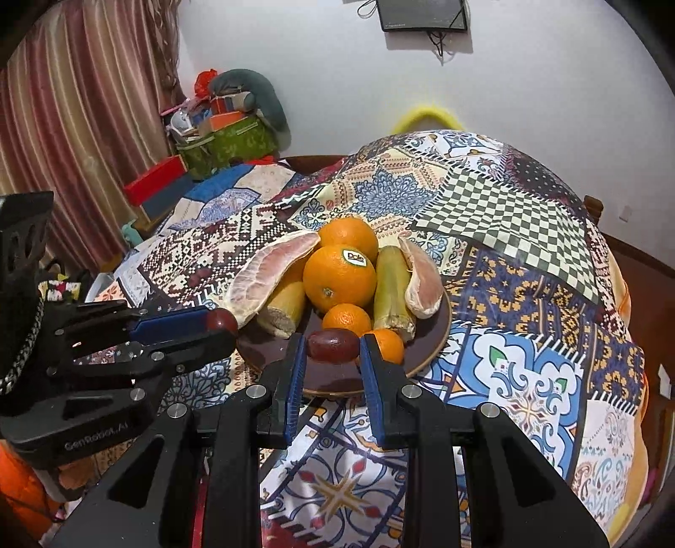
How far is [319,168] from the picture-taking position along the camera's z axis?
2.831 feet

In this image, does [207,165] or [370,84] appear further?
[207,165]

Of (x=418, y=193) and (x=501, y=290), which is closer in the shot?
(x=501, y=290)

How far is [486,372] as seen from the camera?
0.162 m

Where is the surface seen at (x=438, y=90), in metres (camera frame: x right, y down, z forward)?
(0.518, -0.905, 0.926)

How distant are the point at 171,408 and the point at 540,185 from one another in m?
0.549

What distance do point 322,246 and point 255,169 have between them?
33.96 inches

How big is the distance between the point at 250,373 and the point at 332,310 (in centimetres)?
8.7

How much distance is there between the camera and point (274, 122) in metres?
1.388

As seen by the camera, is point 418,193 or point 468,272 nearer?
point 468,272

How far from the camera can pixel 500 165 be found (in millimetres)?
367

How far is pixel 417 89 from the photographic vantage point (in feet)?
3.198

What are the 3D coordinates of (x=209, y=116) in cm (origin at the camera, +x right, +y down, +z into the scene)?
(-73.7, -99.6, 124.8)

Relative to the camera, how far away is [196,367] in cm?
11.6

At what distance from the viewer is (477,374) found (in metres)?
0.162

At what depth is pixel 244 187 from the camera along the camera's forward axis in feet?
2.912

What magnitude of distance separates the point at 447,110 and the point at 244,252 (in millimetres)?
1234
